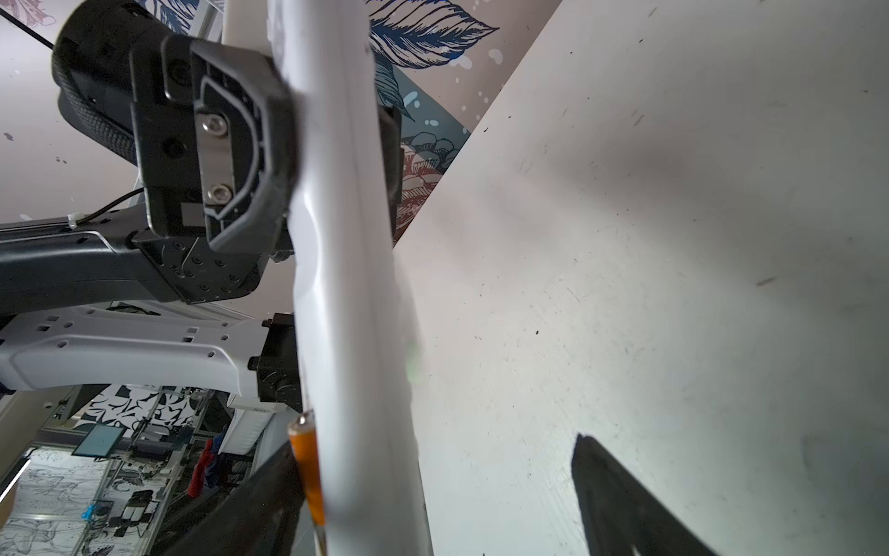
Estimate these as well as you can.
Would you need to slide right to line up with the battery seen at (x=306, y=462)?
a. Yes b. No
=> b. No
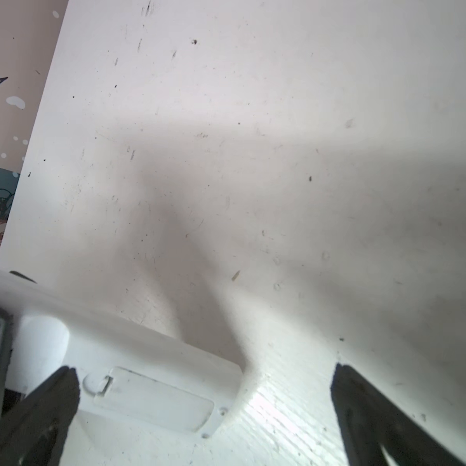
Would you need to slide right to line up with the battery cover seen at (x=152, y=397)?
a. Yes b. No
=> b. No
